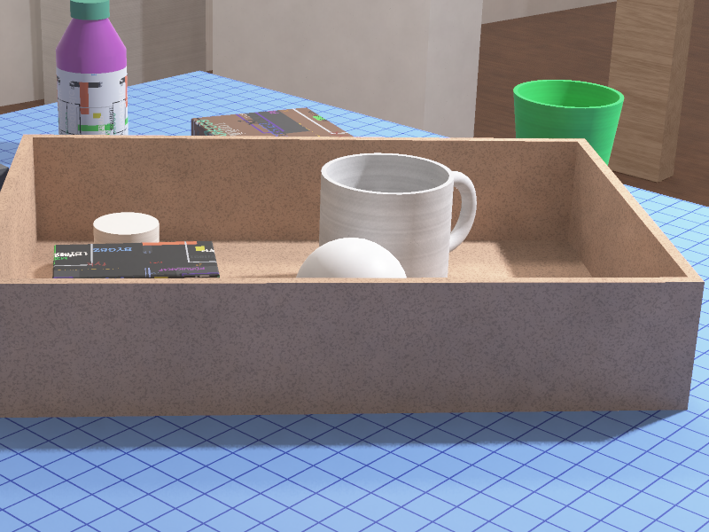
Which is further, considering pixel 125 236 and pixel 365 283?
pixel 125 236

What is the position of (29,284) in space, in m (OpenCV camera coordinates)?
(-0.162, 0.009, 0.730)

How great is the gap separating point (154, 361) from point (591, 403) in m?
0.234

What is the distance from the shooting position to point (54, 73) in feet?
12.478

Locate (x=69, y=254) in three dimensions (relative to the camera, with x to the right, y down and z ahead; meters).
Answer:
(-0.157, -0.006, 0.802)

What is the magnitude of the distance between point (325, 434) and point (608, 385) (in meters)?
0.156

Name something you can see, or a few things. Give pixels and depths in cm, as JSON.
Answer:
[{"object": "mug", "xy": [397, 214], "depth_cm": 86.1}]

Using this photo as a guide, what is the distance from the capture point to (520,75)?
4415 mm

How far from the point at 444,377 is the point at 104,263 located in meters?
0.194

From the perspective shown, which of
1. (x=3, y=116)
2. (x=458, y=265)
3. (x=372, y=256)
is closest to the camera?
(x=372, y=256)

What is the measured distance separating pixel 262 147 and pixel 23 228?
0.169 m

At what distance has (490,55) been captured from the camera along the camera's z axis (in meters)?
4.650

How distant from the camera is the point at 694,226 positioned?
1.070 m

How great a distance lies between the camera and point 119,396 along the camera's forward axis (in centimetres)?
75.7

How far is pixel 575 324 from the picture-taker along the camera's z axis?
76.7 cm

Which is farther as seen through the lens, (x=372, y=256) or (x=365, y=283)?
(x=372, y=256)

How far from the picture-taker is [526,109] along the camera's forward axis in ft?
3.382

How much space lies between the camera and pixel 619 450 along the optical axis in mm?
747
